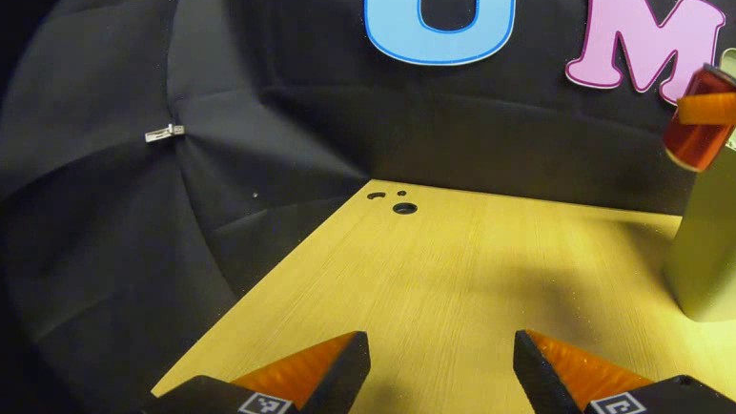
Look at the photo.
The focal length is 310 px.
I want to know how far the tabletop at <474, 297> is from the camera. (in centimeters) 40.4 cm
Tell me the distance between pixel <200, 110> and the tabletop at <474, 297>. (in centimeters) 71.9 cm
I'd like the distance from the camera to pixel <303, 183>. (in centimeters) 78.4 cm
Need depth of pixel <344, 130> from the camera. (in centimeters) 69.4 cm
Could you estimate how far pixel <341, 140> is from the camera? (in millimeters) 717 mm
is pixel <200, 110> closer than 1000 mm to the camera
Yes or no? yes
